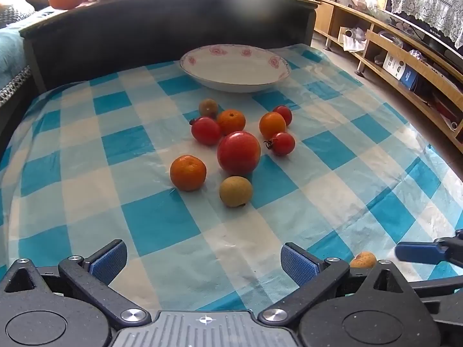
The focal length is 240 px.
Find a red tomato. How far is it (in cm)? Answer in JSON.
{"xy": [239, 149], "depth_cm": 22.1}
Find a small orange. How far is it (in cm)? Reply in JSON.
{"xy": [187, 169], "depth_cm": 21.7}
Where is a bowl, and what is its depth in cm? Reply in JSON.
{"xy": [230, 68], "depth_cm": 39.0}
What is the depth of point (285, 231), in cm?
20.4
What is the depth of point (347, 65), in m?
1.208
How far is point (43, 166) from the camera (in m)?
0.242
